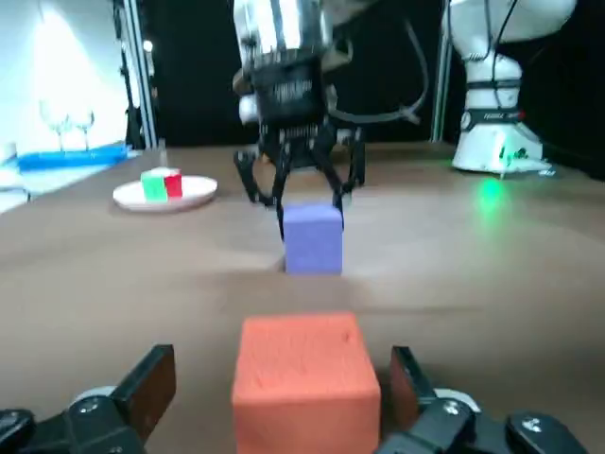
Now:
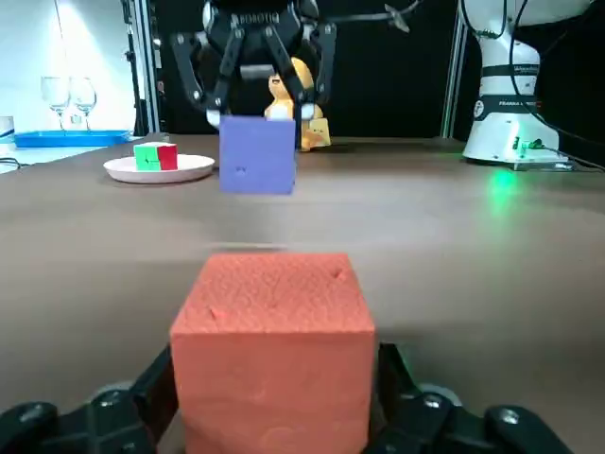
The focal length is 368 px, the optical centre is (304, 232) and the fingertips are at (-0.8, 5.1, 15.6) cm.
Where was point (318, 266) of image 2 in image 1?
[332, 330]
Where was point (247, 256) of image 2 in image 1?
[275, 323]
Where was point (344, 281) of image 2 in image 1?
[353, 344]
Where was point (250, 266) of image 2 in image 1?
[279, 333]
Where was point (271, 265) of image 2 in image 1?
[295, 331]
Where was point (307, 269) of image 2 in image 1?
[324, 334]
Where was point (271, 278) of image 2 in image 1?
[298, 345]
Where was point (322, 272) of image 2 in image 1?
[336, 337]
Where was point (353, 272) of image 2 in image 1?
[359, 335]
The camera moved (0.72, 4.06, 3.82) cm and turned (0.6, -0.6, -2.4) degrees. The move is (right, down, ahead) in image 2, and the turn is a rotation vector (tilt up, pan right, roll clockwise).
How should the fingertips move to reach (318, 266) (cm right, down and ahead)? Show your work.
In image 1: (332, 330)
Lens distortion: small
With the camera's turn undone = (332, 330) rotated by (-0.6, 0.6, 2.4) degrees = (332, 335)
Parallax in y = 335 - 266 = 69 px
Pixels from centre = 335 - 232 = 103 px
Depth = (focal length · move down - pixels from centre · move ahead) / parallax = (368 · 4.06 - 103 · 3.82) / 69 = (1494.08 - 393.46) / 69 = 1100.62 / 69 = 16.0 cm
Right of the camera = (x - centre x) · depth / focal length = (318 - 304) · 16.0 / 368 = 0.6 cm
Down from the camera = (y - centre y) · depth / focal length = (266 - 232) · 16.0 / 368 = 1.5 cm
Offset = (right, down, depth) - fingertips = (0.6, 1.5, 16.0) - (-0.8, 5.1, 15.6) = (1.4, -3.6, 0.4) cm
Would closing now pinch that exact spot? no
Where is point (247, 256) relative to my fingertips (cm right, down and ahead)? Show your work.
In image 1: (275, 323)
Lens distortion: small
With the camera's turn undone = (275, 323) rotated by (-0.6, 0.6, 2.4) degrees = (275, 326)
Parallax in y = 326 - 256 = 70 px
Pixels from centre = 326 - 232 = 94 px
Depth = (focal length · move down - pixels from centre · move ahead) / parallax = (368 · 4.06 - 94 · 3.82) / 70 = (1494.08 - 359.08) / 70 = 1135 / 70 = 16.2 cm
Right of the camera = (x - centre x) · depth / focal length = (247 - 304) · 16.2 / 368 = -2.5 cm
Down from the camera = (y - centre y) · depth / focal length = (256 - 232) · 16.2 / 368 = 1.1 cm
Offset = (right, down, depth) - fingertips = (-2.5, 1.1, 16.2) - (-0.8, 5.1, 15.6) = (-1.7, -4.0, 0.6) cm
Would closing now pinch that exact spot? no
